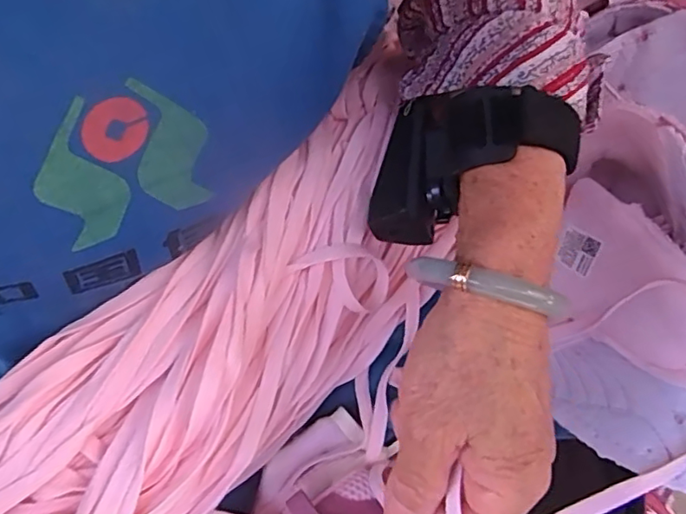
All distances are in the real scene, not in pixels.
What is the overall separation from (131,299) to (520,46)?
0.665ft

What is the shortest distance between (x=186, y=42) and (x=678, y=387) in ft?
0.876

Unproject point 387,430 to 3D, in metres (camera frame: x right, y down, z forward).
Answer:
(0.025, 0.097, 0.323)

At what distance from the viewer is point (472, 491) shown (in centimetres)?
22.2

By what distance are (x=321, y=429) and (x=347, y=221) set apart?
0.129 m

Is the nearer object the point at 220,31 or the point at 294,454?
the point at 220,31

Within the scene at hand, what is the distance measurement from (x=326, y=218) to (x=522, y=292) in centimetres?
11.1

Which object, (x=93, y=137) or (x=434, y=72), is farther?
(x=434, y=72)

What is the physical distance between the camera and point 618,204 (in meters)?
0.301

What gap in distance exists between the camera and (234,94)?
23.5 centimetres

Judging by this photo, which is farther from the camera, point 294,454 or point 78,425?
point 294,454

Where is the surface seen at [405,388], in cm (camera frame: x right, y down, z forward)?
(2.4, 5.0, 22.0)

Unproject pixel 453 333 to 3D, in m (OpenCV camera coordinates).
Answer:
(0.040, 0.028, 0.207)

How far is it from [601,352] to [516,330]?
0.432 ft

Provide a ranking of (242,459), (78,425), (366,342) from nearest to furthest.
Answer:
(78,425), (242,459), (366,342)

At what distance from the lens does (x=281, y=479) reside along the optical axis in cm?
33.2

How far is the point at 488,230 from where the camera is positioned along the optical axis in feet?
0.705

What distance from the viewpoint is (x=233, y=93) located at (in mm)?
234

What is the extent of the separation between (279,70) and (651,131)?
176mm

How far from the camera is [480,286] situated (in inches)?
8.16

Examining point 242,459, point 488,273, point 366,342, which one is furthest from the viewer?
point 366,342

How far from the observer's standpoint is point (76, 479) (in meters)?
0.252

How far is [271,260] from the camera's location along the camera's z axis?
27.0 centimetres
